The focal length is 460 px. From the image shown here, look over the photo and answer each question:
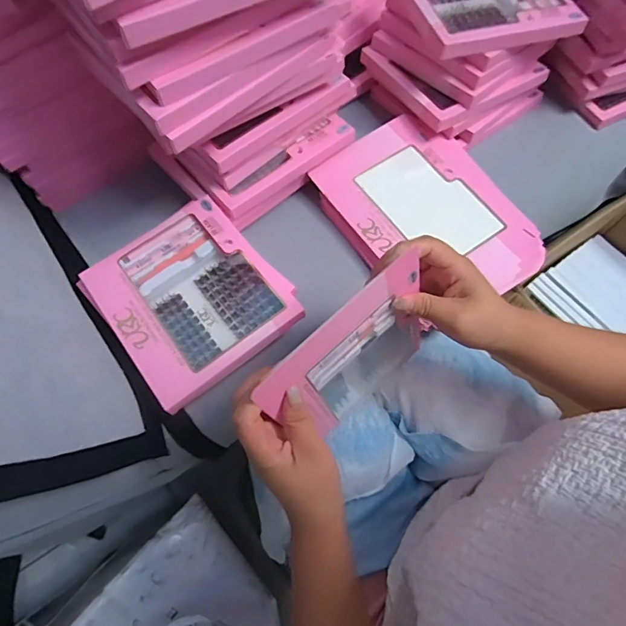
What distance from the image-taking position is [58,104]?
483mm

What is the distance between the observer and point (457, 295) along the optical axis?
1.198ft

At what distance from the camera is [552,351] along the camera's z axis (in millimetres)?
378

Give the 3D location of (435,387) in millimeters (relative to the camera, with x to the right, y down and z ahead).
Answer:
(140, 85, 526)

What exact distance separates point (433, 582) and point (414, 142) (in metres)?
0.479

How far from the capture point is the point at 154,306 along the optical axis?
0.469 m

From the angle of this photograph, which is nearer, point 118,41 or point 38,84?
point 118,41

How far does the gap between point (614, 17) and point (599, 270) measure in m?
0.458

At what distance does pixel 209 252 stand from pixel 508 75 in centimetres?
41.4

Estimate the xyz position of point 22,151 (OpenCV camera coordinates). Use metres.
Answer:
(-0.325, -0.180, 0.513)

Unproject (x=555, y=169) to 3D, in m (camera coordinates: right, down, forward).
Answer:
(0.346, -0.204, 0.653)

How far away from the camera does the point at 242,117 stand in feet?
1.534

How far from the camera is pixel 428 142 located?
0.565 meters

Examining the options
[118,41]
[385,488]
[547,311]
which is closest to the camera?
[118,41]

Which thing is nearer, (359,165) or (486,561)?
(486,561)

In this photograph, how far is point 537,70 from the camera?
0.585 meters

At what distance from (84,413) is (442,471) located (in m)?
0.372

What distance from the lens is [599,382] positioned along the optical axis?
37.6 centimetres

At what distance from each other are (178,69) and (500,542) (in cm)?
41.2

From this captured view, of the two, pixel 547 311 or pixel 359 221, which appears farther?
pixel 547 311

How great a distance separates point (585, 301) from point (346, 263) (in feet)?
1.802

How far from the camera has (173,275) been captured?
482 mm

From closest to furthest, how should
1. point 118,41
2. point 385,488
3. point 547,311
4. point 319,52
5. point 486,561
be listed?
1. point 486,561
2. point 118,41
3. point 319,52
4. point 385,488
5. point 547,311
